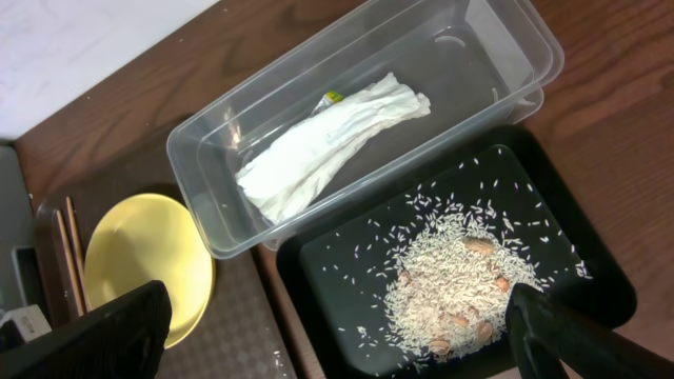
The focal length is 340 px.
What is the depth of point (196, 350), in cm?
39.8
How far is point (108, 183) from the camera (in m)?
0.456
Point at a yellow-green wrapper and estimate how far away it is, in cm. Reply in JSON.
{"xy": [332, 99], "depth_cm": 34.4}
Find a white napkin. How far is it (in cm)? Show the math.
Position in the image: (337, 137)
Endpoints: (253, 203), (406, 85)
Apparent size = sqrt((406 - 253)^2 + (203 - 85)^2) = 193 px
Actual size ≈ 19.5 cm
Distance = focal length * actual size / apparent size = 340 * 19.5 / 193 = 34.4 cm
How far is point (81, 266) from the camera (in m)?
0.451
